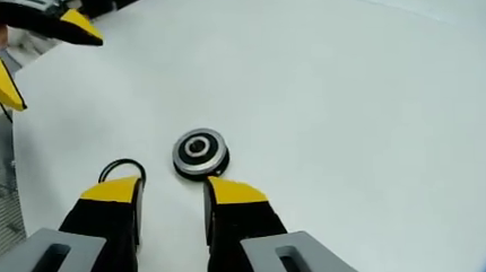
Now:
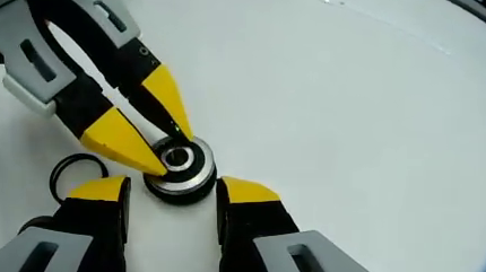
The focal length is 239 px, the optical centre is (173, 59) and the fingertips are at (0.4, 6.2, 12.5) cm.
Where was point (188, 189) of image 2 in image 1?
[207, 168]
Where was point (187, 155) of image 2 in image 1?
[204, 143]
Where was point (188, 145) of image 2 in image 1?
[204, 136]
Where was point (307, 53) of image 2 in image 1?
[300, 43]
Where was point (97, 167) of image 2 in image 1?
[135, 167]
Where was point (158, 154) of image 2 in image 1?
[183, 145]
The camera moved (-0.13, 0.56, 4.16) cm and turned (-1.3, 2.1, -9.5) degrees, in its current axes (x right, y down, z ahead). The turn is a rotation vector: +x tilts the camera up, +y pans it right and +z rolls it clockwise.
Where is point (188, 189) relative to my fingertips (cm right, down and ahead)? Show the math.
Same point in image 1: (207, 168)
Lens distortion: too large to triangulate
Depth ≈ 11.6 cm
Right of the camera ≈ 0.8 cm
Down from the camera ≈ 7.0 cm
From the fingertips = (right, down, depth) - fingertips = (0.8, 7.0, 11.6) - (0.4, 6.2, 12.5) = (0.4, 0.8, -0.9) cm
Between the fingers? yes
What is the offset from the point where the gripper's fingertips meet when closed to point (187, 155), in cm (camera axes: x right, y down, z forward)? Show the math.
Same point in image 1: (204, 143)
Lens distortion: small
With the camera's turn undone = (204, 143) rotated by (1.3, -2.1, 9.5) degrees = (181, 140)
Disparity in y = 140 - 155 = -15 px
Pixels from centre = 140 - 59 = 81 px
Depth = (focal length · move down - pixels from centre · move ahead) / disparity = (239 · 0.56 - 81 · 4.16) / (-15) = (133.84 - 336.96) / (-15) = -203.12 / (-15) = 13.5 cm
Right of the camera ≈ 0.8 cm
Down from the camera ≈ 5.7 cm
From the fingertips = (right, down, depth) - fingertips = (0.8, 5.7, 13.5) - (0.4, 6.2, 12.5) = (0.4, -0.5, 1.0) cm
Between the fingers? maybe
